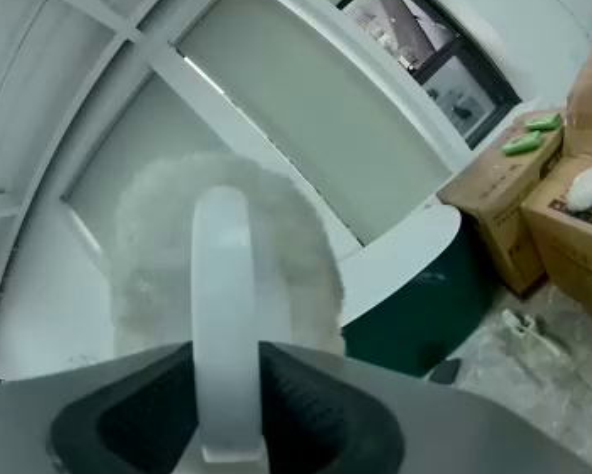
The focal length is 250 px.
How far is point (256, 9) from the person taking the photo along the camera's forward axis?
53.02 inches

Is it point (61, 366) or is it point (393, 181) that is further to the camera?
point (61, 366)

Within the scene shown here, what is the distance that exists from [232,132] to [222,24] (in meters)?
0.83

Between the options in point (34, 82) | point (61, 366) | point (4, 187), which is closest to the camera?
point (34, 82)

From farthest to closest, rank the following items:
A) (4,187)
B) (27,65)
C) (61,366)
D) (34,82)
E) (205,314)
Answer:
(61,366)
(4,187)
(34,82)
(27,65)
(205,314)

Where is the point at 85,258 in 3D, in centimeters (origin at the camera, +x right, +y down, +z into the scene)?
(-167.8, 21.7, 164.4)

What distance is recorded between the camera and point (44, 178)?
147.8 centimetres

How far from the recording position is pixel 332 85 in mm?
1482

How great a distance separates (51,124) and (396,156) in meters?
2.43

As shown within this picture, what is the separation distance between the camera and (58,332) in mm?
1858

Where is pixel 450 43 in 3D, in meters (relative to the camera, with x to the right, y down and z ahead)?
(1.166, -1.295, 1.454)

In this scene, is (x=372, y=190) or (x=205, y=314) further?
(x=372, y=190)

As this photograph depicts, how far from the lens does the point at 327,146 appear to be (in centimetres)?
158.2

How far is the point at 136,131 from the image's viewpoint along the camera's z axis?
153.2 cm

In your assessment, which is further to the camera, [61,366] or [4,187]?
[61,366]

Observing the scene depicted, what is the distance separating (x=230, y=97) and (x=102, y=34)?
3.286 feet

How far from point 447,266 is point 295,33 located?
159.1cm

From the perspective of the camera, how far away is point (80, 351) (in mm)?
1881

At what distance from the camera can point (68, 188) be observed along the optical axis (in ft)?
5.35

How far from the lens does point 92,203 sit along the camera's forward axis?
1678 mm

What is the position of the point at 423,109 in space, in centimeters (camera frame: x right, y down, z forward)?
(75.7, -69.9, 134.3)

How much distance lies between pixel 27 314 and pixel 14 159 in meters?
1.82

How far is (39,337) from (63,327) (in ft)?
1.95
